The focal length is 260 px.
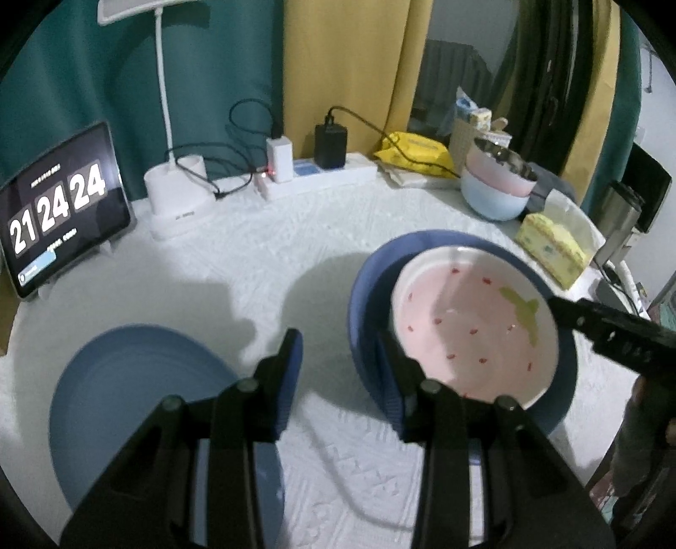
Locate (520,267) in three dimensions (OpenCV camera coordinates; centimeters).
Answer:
(14.6, -0.4, 16.9)

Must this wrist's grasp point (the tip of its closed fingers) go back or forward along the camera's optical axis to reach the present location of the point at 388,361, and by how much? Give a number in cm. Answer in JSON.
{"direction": "back", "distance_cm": 3.6}

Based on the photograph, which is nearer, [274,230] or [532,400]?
[532,400]

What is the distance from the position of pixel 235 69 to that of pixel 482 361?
457mm

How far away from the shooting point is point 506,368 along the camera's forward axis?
0.145 meters

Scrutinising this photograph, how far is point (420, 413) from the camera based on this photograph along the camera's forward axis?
7.2cm

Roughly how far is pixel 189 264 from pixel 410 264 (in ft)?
0.760

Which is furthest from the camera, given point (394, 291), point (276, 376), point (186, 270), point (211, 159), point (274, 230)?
point (211, 159)

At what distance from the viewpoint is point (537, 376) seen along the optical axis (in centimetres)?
11.3

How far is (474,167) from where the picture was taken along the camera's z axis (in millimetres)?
312

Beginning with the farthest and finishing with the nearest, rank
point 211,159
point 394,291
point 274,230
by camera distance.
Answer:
point 211,159 > point 274,230 > point 394,291

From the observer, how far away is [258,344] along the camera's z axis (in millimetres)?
204

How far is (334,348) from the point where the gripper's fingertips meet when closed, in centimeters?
8.2

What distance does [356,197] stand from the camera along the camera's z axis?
14.61 inches

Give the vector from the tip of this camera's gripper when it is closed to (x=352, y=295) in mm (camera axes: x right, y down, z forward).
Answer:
(9, -22, 10)

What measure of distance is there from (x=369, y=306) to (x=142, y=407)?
0.628 ft

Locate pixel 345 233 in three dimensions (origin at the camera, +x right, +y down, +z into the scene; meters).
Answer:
(0.012, -0.048, 0.311)

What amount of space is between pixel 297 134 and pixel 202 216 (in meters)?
0.197

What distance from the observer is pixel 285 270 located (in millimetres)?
264

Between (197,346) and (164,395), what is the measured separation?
0.199 ft

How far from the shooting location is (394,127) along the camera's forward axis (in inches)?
16.13

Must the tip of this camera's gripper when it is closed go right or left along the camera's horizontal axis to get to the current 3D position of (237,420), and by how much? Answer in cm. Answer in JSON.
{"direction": "left", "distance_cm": 2.8}

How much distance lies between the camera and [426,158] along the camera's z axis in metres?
0.380

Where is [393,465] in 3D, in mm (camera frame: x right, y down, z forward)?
(40, 135, 143)

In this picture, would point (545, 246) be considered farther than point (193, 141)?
No

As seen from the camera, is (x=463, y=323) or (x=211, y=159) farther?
(x=211, y=159)

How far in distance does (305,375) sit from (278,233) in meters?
0.177
